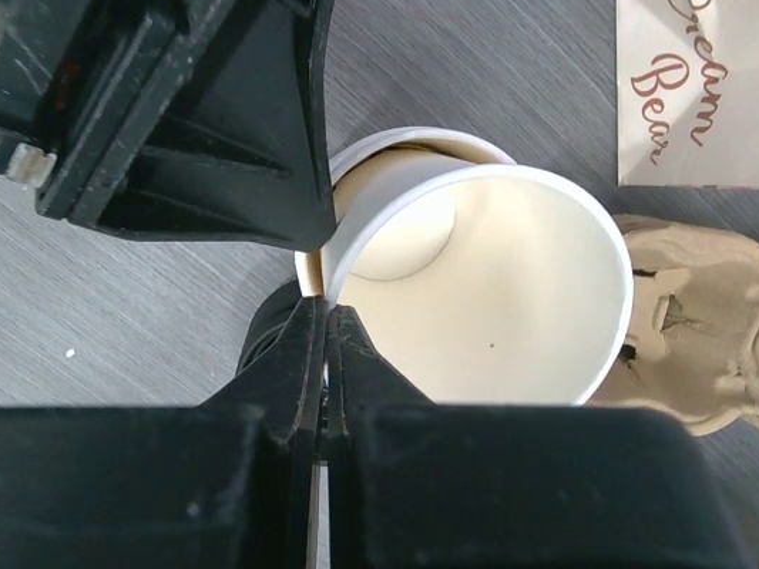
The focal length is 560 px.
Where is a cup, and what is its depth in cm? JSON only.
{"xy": [482, 268], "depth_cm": 20.7}
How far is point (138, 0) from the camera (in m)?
0.095
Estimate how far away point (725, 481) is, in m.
0.367
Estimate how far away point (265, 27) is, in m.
0.114
